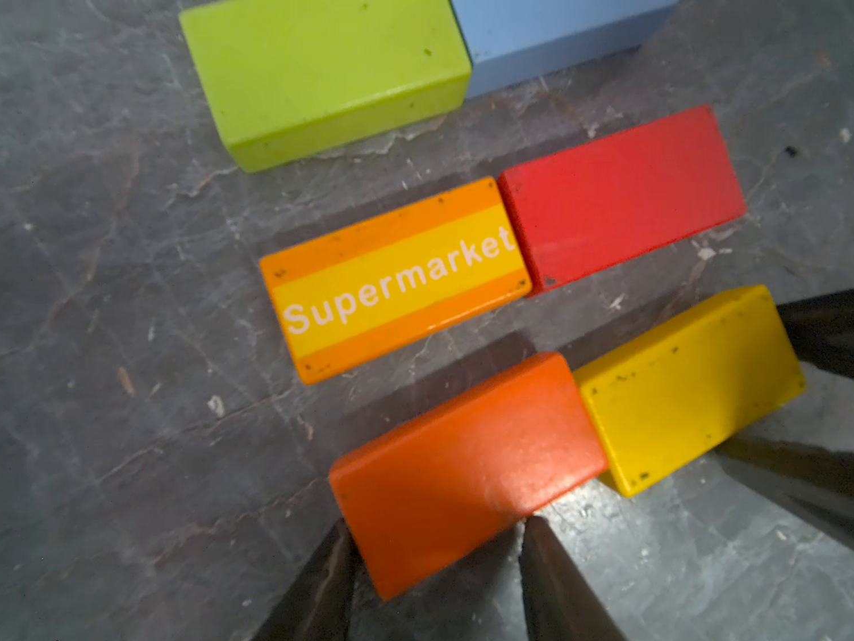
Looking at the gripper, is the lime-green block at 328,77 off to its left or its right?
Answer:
Going by the photo, left.
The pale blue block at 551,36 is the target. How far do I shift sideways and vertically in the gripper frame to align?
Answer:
Move 2.9 cm right and 10.7 cm up.
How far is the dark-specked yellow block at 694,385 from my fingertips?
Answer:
7.6 cm away.
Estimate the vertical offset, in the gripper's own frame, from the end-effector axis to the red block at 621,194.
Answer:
Go 7.3 cm up.
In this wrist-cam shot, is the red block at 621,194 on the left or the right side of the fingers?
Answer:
It's right for the red block at 621,194.
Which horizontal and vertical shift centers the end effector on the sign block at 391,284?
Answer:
Go 1.0 cm left and 5.7 cm up.
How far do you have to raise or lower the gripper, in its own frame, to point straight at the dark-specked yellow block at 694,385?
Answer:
It's 3.3 cm up.
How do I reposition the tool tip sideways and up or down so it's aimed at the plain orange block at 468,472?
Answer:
Shift it 0.8 cm right and 2.2 cm up.
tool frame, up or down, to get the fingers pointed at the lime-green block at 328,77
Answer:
You'd move up.
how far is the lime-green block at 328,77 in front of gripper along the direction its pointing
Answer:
Approx. 4.0 cm.
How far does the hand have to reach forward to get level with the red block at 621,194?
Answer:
About 3.8 cm, forward only.
